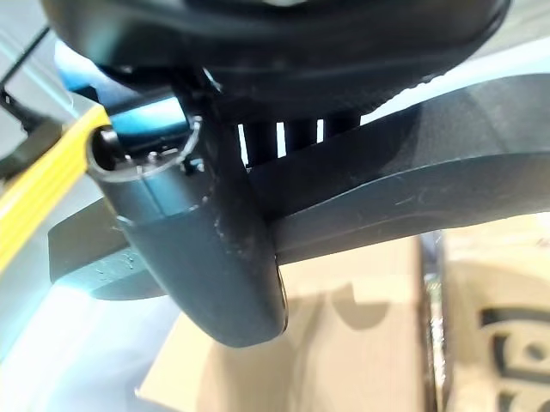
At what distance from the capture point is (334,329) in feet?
0.752

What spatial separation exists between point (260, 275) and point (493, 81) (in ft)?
0.272

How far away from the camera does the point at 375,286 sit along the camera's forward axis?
0.235 m

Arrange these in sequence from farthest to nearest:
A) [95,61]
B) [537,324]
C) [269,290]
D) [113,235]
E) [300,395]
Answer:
1. [300,395]
2. [537,324]
3. [113,235]
4. [269,290]
5. [95,61]

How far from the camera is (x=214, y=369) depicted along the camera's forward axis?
0.267 m

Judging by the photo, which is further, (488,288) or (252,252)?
(488,288)

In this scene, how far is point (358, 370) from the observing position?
0.660ft

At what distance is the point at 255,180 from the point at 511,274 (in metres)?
0.175

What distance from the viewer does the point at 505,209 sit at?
7.7cm

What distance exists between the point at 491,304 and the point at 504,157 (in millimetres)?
132

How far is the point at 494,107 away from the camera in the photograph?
0.224ft

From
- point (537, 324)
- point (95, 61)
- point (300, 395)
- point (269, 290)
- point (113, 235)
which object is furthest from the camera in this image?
point (300, 395)

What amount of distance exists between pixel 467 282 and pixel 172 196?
192 mm

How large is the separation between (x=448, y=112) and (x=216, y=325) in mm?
87

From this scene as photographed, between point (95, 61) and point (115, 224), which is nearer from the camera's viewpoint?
point (95, 61)

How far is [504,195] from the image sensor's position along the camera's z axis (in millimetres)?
73

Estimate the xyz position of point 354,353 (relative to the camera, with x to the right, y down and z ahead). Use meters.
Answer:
(0.066, 0.113, 0.210)

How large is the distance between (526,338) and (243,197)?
17.6cm

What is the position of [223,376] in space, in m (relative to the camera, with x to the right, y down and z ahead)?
(-0.049, 0.161, 0.257)

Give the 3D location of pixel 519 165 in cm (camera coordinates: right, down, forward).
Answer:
(6.4, -1.3, 6.6)

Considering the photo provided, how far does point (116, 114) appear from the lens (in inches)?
1.90

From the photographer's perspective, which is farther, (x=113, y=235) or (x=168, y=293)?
(x=113, y=235)

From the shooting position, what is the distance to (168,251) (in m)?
0.055
